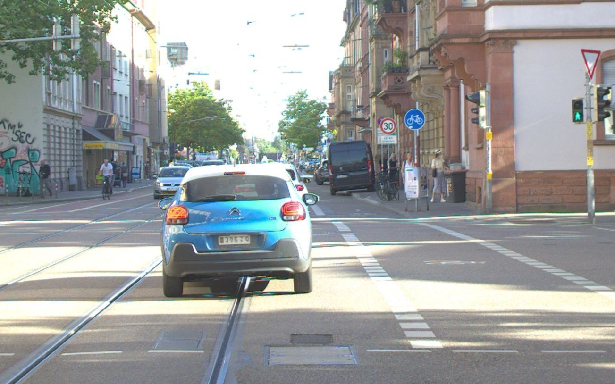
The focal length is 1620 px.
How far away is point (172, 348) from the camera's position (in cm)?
1328

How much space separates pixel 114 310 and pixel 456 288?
418 cm

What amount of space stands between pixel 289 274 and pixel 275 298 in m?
0.48

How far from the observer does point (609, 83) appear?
43486mm

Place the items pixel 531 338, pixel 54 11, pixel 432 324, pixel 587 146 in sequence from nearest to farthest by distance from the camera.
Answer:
pixel 531 338
pixel 432 324
pixel 587 146
pixel 54 11

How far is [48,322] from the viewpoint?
15.5 metres

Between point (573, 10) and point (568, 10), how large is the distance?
158 mm

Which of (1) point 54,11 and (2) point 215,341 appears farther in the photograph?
(1) point 54,11

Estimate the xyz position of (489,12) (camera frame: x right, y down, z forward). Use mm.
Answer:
(5056, -4975, 45034)

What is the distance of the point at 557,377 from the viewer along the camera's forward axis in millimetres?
11509

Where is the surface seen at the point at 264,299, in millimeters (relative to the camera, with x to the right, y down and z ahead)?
(-477, 1181, 17947)

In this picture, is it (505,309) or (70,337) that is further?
(505,309)

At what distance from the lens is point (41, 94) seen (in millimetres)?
79063

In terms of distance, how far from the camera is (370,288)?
18954mm

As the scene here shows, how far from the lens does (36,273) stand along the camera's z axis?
73.5ft

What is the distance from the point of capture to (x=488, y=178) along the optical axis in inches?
1872

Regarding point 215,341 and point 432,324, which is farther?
point 432,324

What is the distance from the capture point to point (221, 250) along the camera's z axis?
56.9 ft

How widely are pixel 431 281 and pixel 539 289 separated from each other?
1.50 meters

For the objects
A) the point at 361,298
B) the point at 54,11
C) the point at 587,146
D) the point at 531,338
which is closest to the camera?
the point at 531,338

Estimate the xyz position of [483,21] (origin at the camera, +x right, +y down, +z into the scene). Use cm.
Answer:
(489, -470, 4508)

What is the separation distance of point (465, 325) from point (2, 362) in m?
4.50

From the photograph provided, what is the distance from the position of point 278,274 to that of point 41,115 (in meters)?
63.2
